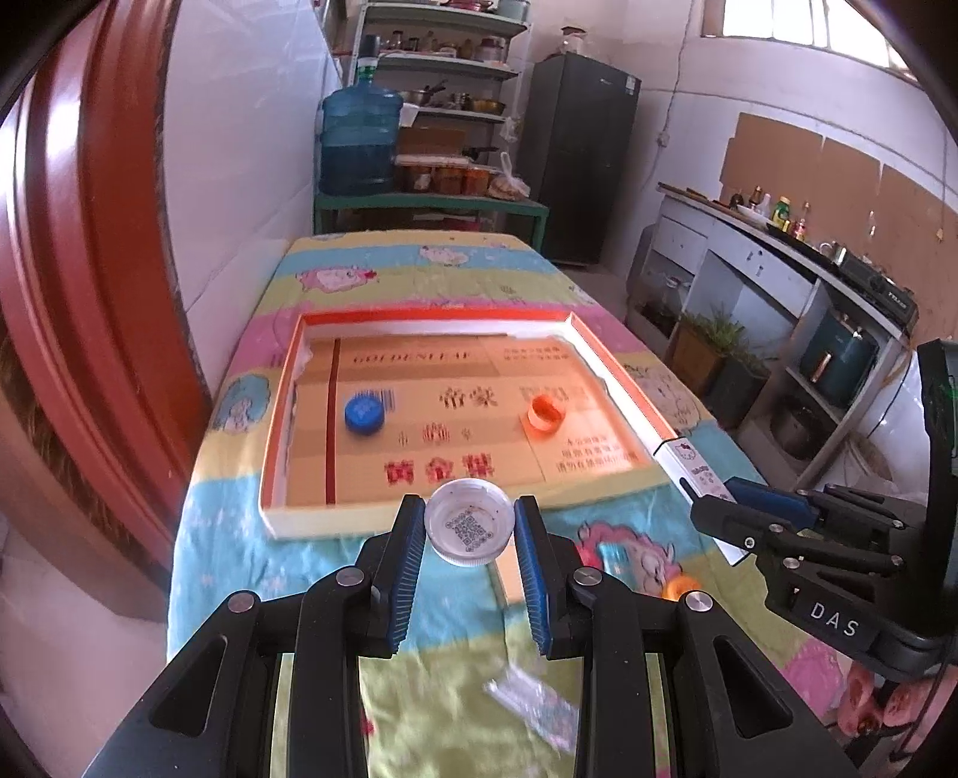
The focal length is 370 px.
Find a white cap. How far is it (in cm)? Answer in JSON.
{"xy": [470, 519], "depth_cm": 11.6}
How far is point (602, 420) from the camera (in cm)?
31.8
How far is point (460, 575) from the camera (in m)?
0.198
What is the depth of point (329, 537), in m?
0.200
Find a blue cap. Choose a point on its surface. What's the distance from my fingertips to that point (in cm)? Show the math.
Where the fingertips would meet: at (472, 505), depth ≈ 13.1 cm
Blue cap: at (364, 412), depth ≈ 26.1 cm
Ahead = object depth - fingertip depth = 26.1 - 13.1 = 13.0 cm
Right of the fingertips ≈ -7.8 cm
Down from the fingertips ≈ -3.3 cm
Total distance = √(ahead² + right² + down²) = √(13.0² + (-7.8)² + (-3.3)²) = 15.5 cm
